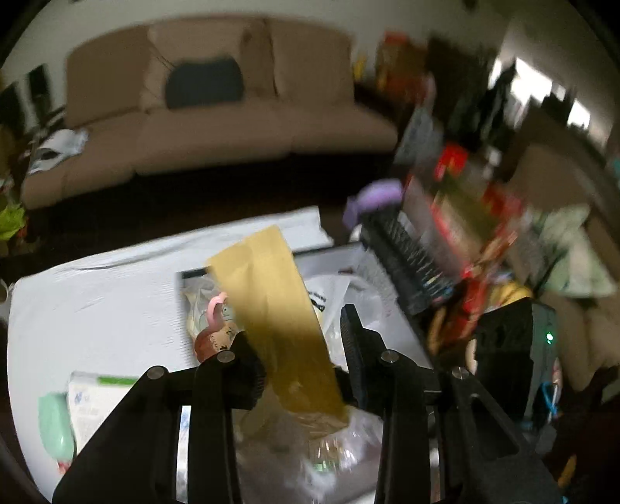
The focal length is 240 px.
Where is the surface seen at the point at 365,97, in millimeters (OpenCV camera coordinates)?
(347, -941, 1206)

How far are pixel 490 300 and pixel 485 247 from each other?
10.3cm

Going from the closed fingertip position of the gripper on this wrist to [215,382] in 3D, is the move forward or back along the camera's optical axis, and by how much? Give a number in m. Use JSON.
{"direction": "back", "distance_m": 0.064}

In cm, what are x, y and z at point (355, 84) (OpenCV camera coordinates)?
(29.7, -106.2, 122.3)

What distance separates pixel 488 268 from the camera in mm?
290

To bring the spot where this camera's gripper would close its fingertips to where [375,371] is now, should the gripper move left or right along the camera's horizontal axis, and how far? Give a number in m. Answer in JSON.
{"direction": "right", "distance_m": 0.025}

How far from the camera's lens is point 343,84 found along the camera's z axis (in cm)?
117.0

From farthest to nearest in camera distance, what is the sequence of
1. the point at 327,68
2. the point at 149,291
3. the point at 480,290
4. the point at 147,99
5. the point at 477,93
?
the point at 477,93 → the point at 327,68 → the point at 147,99 → the point at 149,291 → the point at 480,290

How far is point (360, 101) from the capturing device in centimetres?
123.7

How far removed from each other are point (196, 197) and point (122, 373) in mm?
721

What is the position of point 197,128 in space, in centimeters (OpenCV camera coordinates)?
(-42.4, -47.9, 76.4)

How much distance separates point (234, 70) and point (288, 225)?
97.9 cm

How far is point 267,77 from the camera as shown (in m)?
1.019

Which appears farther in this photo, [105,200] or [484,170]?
[105,200]

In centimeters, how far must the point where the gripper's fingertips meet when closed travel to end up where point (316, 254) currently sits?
22.4

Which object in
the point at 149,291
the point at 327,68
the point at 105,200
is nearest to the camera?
the point at 149,291

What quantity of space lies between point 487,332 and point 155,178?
0.957 m

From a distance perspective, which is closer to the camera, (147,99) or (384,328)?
(384,328)

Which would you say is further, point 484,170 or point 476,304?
point 484,170

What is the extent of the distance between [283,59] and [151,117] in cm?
73.3

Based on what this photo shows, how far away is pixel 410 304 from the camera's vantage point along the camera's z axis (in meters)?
0.319

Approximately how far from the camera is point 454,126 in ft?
5.604

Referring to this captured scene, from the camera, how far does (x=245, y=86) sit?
97.3cm

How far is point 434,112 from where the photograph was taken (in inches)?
65.19

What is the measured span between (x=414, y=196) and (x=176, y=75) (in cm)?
114.2

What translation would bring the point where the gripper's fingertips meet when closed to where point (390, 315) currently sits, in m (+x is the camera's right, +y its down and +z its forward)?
(0.118, 0.055, 0.189)

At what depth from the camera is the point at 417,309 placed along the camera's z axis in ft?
1.041
